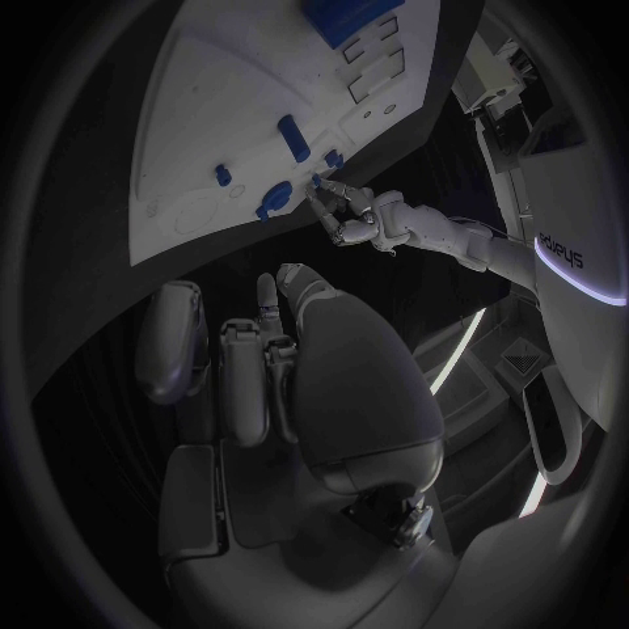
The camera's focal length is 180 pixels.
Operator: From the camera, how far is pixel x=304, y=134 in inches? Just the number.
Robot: 7.2
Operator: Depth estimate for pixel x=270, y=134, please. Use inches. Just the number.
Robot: 5.4
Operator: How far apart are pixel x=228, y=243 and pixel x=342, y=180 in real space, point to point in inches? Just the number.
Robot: 13.7
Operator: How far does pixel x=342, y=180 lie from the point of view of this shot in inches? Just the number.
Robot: 17.8
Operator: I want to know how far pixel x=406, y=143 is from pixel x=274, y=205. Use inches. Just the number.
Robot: 18.4
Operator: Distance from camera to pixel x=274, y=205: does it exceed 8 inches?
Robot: Yep.
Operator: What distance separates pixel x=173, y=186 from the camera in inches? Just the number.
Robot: 4.3
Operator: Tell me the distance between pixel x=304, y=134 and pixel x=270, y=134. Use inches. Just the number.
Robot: 2.7
